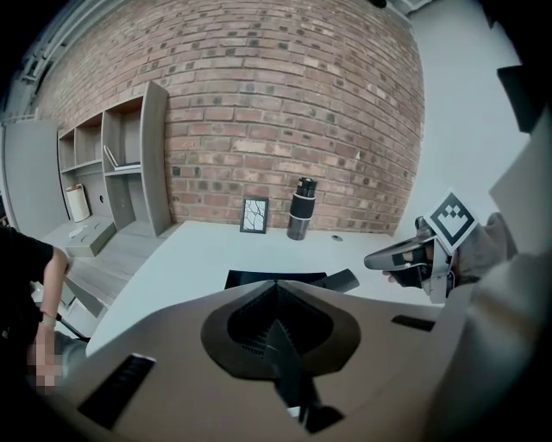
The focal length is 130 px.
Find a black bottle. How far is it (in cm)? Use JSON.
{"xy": [300, 209], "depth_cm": 47.3}
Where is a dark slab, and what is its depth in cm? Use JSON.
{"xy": [250, 278], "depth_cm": 28.5}
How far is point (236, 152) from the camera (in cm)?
46.1
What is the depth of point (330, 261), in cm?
44.2
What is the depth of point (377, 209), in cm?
63.2
